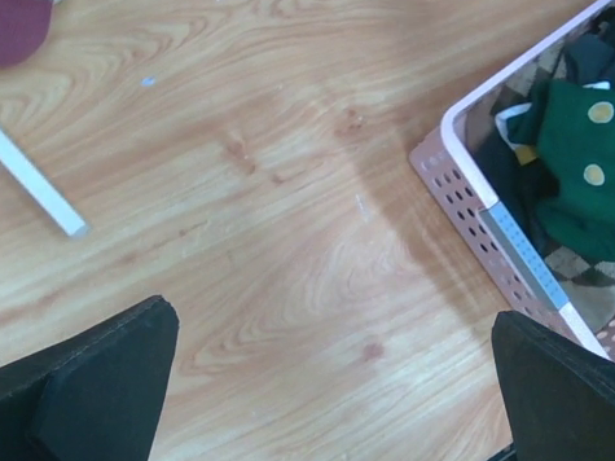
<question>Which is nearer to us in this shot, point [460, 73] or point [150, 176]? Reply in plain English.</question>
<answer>Point [150, 176], I think.</answer>
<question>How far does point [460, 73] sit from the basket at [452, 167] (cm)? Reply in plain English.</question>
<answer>Around 13 cm.</answer>
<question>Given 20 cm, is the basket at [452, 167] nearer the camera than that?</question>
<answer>No</answer>
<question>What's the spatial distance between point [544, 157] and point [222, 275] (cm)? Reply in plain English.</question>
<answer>I'd say 23 cm.</answer>
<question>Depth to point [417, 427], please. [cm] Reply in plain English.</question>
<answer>Point [417, 427] sits about 40 cm away.</answer>
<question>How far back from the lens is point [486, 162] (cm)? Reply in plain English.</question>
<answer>Somewhere near 39 cm.</answer>
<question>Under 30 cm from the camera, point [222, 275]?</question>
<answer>No</answer>
